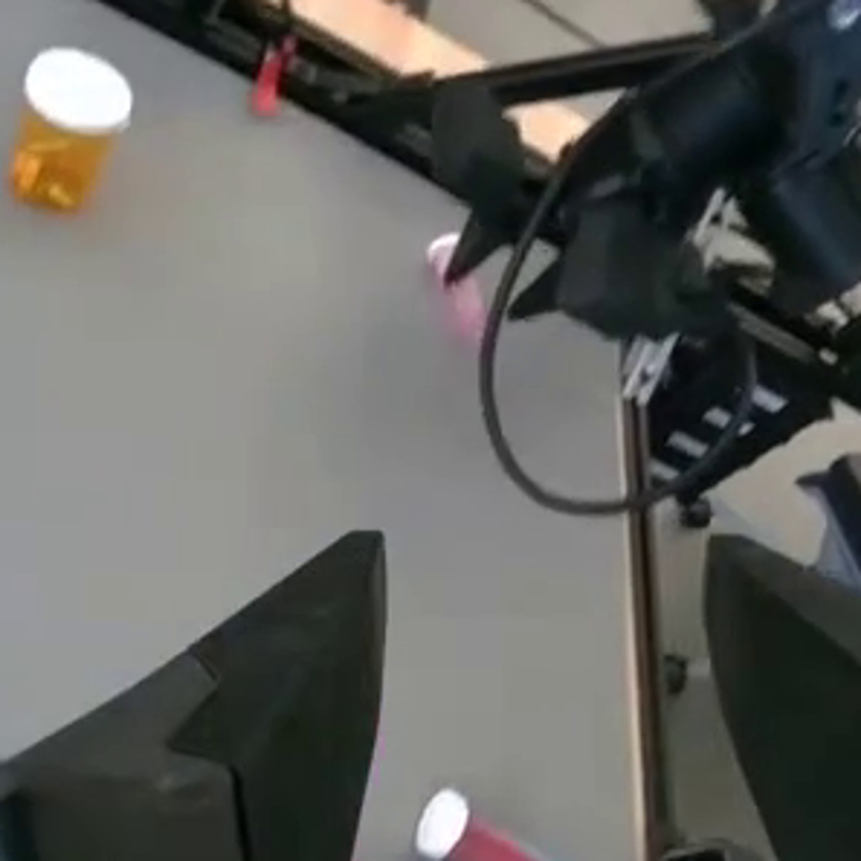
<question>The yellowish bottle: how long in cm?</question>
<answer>7.5 centimetres</answer>
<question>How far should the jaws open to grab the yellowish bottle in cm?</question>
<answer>4.3 centimetres</answer>
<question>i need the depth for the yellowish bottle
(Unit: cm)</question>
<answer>42.2 centimetres</answer>
